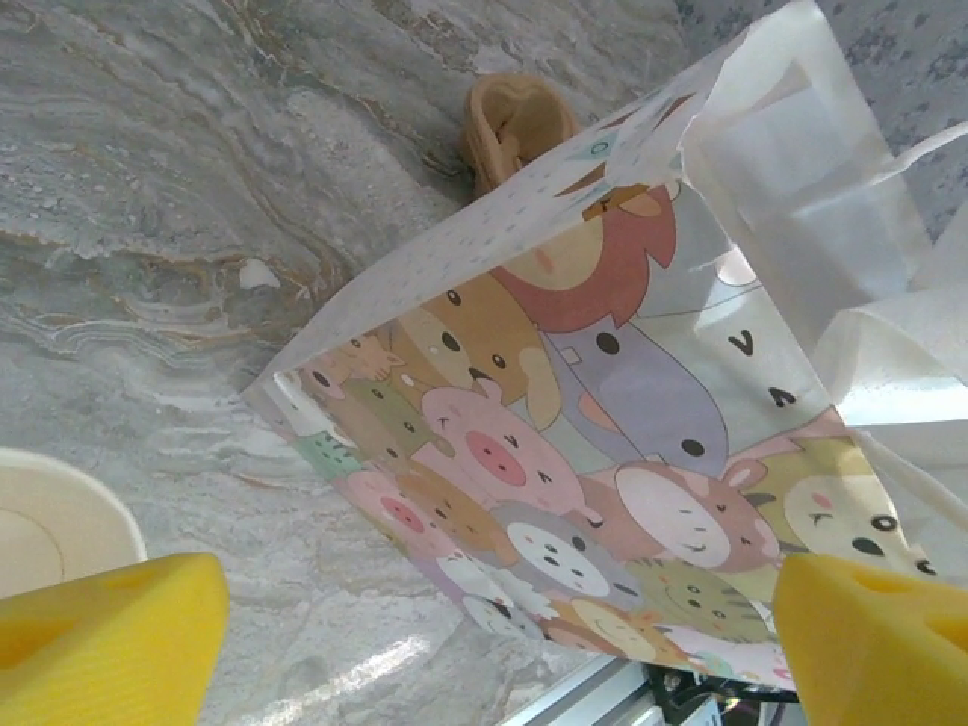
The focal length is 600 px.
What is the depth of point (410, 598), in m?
0.346
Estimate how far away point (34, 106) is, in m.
0.276
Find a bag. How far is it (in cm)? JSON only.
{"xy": [566, 397], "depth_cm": 16.0}
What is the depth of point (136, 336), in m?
0.284
